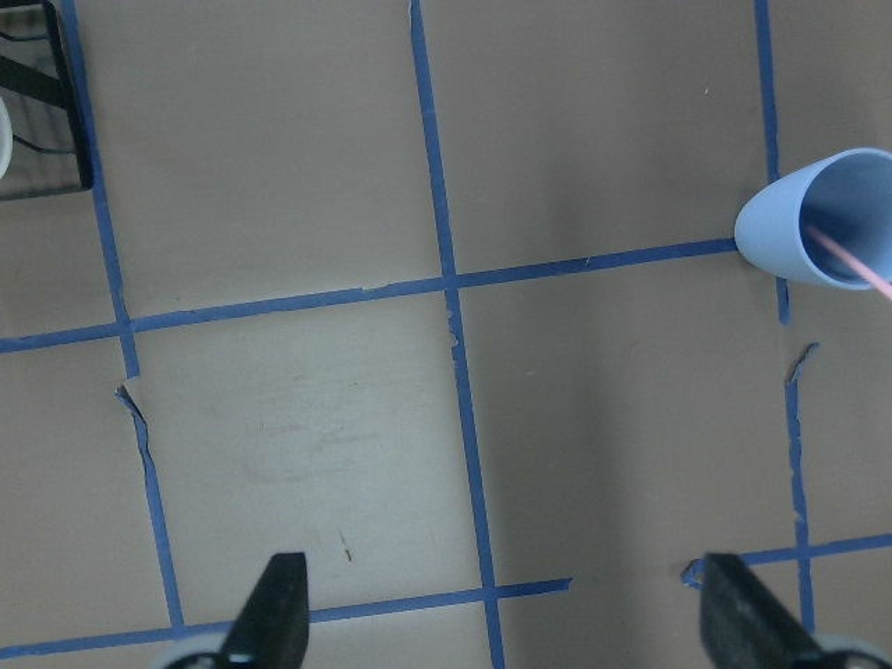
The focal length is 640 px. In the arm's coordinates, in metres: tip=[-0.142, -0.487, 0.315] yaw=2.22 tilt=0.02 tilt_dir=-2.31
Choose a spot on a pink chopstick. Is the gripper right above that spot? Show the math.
Pink chopstick: pixel (853, 264)
Going straight down, the gripper lands at: (468, 375)
Gap right in the picture ≈ 0.240 m
Gap up in the picture ≈ 0.079 m
Picture right, in the arm's axes = (cos(yaw), sin(yaw)) = (cos(2.22), sin(2.22)) = (-0.605, 0.797)
Picture up, in the arm's axes = (-sin(yaw), cos(yaw)) = (-0.797, -0.605)
Move = gap right × picture right + gap up × picture up = 0.240 × (-0.605, 0.797) + 0.079 × (-0.797, -0.605) = (-0.208, 0.143) m
New position = tip + move = (-0.142, -0.487) + (-0.208, 0.143) = (-0.350, -0.344) m
Length of the move = √((-0.208)² + 0.143²) = 0.252 m
Lined up (within 0.02 m)? 0.252 ≥ 0.02, so no
